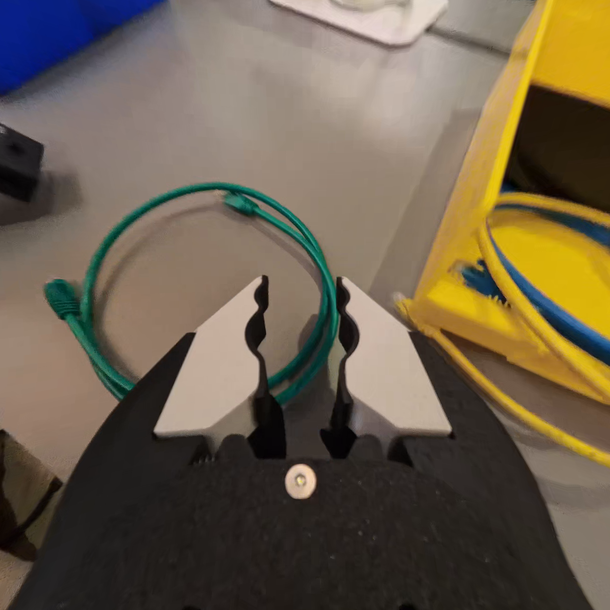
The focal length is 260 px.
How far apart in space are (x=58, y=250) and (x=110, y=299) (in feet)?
0.219

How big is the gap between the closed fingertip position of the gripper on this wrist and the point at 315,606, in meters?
0.130

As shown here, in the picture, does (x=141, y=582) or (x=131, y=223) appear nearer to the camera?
(x=141, y=582)

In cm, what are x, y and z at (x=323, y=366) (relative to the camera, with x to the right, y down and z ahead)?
(1.2, 4.1, 17.1)

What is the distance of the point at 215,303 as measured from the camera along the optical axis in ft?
0.615

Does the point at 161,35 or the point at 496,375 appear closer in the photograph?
the point at 496,375

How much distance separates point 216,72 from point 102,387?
348 millimetres

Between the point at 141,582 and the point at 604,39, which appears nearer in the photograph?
the point at 141,582

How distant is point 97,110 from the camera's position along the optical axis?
0.265 metres

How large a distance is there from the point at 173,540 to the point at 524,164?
0.926ft

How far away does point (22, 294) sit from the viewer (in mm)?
186

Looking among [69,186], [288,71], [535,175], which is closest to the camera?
[535,175]

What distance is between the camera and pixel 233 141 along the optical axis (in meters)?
0.253

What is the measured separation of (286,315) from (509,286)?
0.128 m

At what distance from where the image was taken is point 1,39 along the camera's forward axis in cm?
24.8

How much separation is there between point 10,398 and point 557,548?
0.840ft

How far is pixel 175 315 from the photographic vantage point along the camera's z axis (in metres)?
0.183

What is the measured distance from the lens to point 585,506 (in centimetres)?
14.4

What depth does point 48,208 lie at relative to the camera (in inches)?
8.51

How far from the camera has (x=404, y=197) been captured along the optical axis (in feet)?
0.756

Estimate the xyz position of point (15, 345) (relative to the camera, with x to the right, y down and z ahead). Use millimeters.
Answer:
(-195, 27, 172)

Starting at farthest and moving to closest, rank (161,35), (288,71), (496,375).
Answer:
(161,35) → (288,71) → (496,375)

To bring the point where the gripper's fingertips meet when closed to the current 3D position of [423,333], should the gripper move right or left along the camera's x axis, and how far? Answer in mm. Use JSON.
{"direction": "right", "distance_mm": 78}

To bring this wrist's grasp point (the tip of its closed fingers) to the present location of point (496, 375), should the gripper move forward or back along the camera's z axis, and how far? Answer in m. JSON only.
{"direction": "forward", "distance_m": 0.019}

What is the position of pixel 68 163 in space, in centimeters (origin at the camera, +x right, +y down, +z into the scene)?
(-21.8, -13.0, 23.6)

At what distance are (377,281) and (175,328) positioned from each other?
15.2cm

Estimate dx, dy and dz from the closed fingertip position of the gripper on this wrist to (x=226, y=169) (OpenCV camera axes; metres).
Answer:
(-0.073, -0.111, 0.086)
